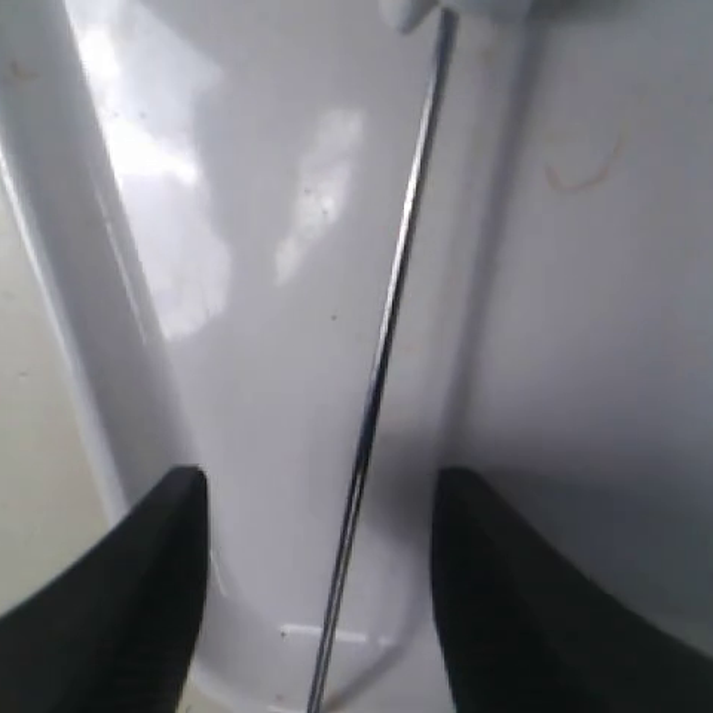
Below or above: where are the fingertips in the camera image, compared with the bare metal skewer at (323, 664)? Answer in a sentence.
The fingertips appear above the bare metal skewer at (323, 664) in the camera image.
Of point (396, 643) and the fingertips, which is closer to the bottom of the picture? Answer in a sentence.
Point (396, 643) is nearer the bottom of the picture than the fingertips.
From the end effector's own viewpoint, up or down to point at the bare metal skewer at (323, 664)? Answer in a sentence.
Aiming the end effector at the bare metal skewer at (323, 664) requires, in the camera image, a move down.
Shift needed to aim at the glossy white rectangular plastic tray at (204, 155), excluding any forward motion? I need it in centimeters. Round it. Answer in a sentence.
The gripper is lined up with the glossy white rectangular plastic tray at (204, 155) once it moves 2 cm to the left and 5 cm up.
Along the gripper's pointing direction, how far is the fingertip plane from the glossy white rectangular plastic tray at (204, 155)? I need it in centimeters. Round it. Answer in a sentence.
The axial distance from the jaws to the glossy white rectangular plastic tray at (204, 155) is 3 cm.
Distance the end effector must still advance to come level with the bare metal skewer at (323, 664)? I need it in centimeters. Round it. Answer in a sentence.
The forward offset of the bare metal skewer at (323, 664) from the gripper's fingertips along the approach axis is 1 cm.
